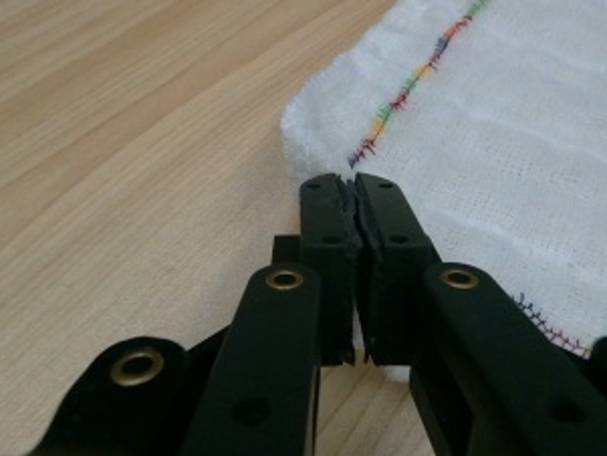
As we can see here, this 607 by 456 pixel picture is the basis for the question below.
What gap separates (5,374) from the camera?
0.114 meters

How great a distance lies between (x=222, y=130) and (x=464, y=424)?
12.1cm

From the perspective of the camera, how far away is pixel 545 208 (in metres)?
0.135

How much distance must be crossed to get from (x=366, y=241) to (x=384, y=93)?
0.089 meters

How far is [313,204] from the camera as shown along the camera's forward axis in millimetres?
99

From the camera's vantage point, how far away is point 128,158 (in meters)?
0.148

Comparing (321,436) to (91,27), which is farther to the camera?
(91,27)

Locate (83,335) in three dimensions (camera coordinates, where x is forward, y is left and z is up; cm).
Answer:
(11.9, 5.9, -2.9)

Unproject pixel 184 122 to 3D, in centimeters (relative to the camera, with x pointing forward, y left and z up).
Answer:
(15.6, 4.2, 3.7)

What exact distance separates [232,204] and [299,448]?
10.0 centimetres

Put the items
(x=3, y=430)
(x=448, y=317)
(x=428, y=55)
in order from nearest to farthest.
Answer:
(x=448, y=317) → (x=3, y=430) → (x=428, y=55)

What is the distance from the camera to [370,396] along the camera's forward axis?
114mm

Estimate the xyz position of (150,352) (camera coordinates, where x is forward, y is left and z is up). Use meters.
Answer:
(0.065, 0.023, -0.018)

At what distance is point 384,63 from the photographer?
168 mm

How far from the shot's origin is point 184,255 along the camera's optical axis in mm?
131

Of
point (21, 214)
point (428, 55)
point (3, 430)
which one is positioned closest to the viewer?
point (3, 430)

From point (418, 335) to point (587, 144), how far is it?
11.8cm

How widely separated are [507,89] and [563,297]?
0.288 feet

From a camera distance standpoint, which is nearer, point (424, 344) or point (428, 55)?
point (424, 344)

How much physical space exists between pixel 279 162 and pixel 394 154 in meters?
0.039

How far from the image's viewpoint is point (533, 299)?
11.7 centimetres

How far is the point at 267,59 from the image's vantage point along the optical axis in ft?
0.565

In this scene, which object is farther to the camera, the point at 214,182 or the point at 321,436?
the point at 214,182
